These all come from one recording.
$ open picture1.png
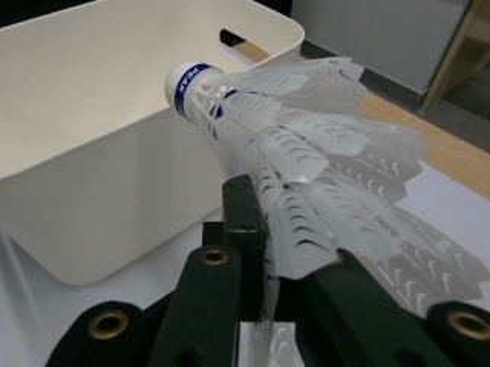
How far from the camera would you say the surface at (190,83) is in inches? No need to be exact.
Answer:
5 in
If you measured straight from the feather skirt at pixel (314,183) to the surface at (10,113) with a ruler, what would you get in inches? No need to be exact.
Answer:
13 in
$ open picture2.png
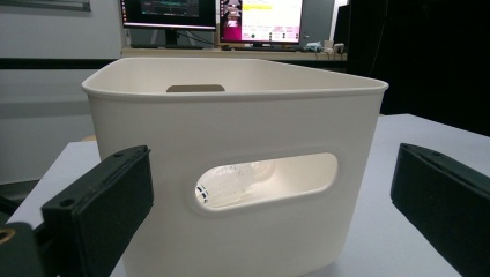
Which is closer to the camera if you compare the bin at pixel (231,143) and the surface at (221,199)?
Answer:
the bin at pixel (231,143)
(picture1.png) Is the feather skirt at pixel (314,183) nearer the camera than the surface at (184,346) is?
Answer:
nope
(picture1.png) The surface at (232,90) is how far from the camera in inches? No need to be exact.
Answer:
5 in
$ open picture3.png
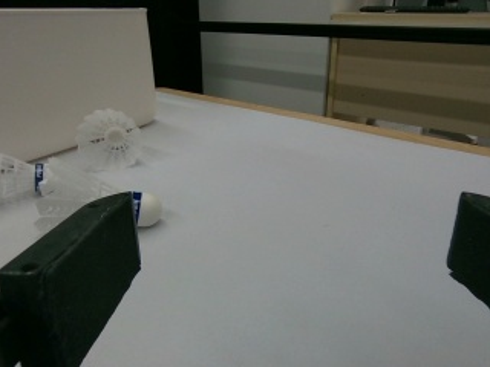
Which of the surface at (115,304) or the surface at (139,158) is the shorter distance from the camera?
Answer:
the surface at (115,304)
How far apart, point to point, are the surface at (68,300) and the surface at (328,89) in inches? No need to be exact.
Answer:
61 in
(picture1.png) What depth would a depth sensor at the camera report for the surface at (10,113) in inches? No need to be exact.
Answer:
12 in
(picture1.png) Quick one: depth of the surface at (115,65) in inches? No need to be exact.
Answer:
13 in
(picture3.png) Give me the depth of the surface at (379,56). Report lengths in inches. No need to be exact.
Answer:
52 in
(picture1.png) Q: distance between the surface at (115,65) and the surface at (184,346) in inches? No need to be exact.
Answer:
14 in
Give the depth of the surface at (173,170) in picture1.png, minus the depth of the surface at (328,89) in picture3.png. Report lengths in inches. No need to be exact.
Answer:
-49 in
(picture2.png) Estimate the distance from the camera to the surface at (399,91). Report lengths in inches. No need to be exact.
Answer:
55 in
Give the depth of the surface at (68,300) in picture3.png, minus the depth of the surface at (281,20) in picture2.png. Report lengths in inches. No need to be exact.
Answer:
-68 in
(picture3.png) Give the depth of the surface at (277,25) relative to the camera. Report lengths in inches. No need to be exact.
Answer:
48 in
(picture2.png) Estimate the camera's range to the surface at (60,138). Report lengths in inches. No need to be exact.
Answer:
49 in
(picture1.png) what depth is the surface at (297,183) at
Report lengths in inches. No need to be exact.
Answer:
4 in
